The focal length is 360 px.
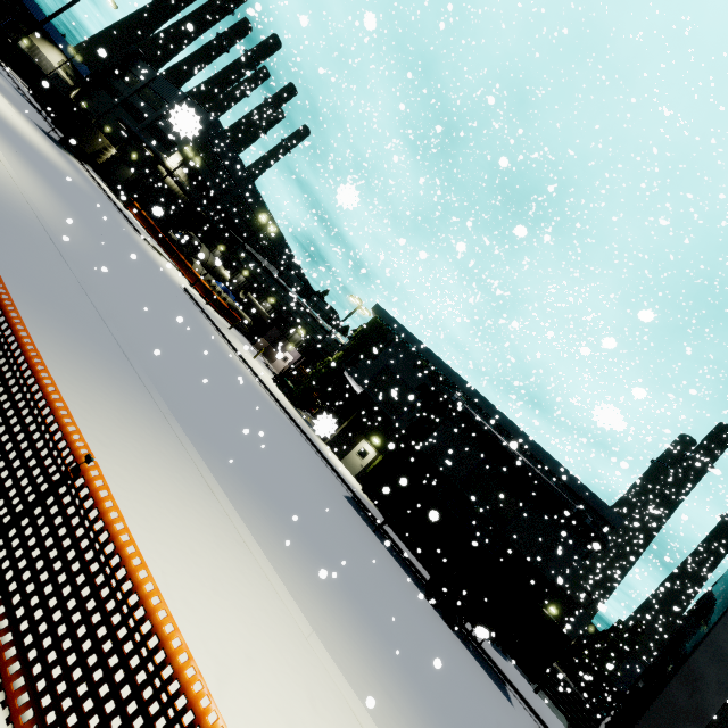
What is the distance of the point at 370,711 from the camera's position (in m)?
6.14

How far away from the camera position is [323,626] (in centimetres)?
701

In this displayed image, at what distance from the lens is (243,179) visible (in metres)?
50.7

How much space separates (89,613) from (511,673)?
23558 millimetres

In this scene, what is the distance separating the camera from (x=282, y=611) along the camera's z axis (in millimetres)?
5684

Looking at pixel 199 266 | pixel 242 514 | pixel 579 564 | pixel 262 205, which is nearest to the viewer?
pixel 242 514

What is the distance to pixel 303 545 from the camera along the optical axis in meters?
9.27

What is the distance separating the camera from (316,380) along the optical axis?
29016 millimetres

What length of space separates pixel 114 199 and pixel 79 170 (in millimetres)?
3742

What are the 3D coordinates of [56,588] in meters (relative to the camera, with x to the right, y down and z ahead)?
(-2.15, 1.57, 2.55)

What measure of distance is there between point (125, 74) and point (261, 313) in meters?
42.5

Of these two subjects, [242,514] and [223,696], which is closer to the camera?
[223,696]

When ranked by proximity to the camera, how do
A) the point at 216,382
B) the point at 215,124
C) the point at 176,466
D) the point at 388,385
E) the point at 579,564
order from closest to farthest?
the point at 176,466 → the point at 216,382 → the point at 388,385 → the point at 215,124 → the point at 579,564

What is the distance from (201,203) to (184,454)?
51377 mm

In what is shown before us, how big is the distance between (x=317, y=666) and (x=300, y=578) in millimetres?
2489

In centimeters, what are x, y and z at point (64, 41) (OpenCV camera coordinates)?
(-5682, -6113, 6900)

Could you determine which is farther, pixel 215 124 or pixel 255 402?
pixel 215 124

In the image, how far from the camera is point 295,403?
28.8 metres

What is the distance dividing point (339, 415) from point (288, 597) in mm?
21755

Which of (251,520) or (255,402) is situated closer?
(251,520)

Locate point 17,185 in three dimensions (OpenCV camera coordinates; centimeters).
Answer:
(-1083, -557, 1138)

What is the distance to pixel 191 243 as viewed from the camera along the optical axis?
40.3 m

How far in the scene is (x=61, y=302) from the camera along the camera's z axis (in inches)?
300
